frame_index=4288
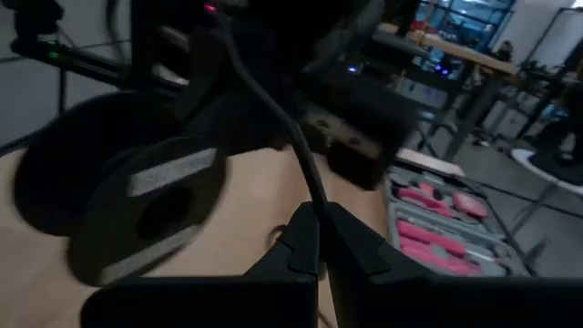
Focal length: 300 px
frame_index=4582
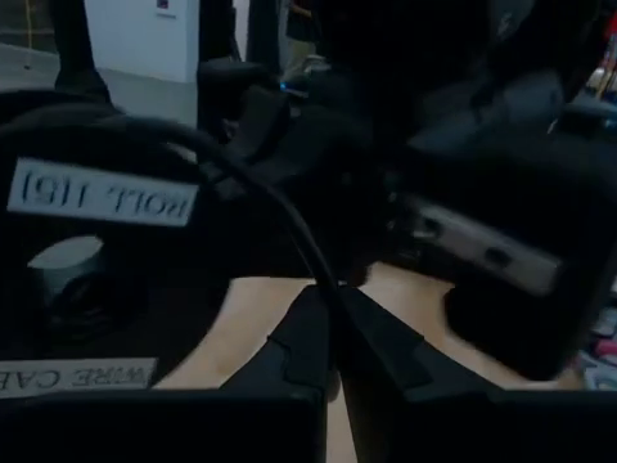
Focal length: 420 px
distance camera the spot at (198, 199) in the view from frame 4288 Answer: 11.8 cm
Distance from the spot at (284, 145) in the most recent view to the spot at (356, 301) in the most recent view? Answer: 6.5 cm
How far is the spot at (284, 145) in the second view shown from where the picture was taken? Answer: 13.8 cm
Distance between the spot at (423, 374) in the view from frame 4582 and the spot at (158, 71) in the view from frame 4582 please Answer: 515.2 cm
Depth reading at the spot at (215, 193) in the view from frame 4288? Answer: 12.7 cm
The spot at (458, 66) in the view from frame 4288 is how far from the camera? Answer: 264.0 cm
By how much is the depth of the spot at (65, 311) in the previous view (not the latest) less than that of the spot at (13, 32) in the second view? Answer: 418.6 cm
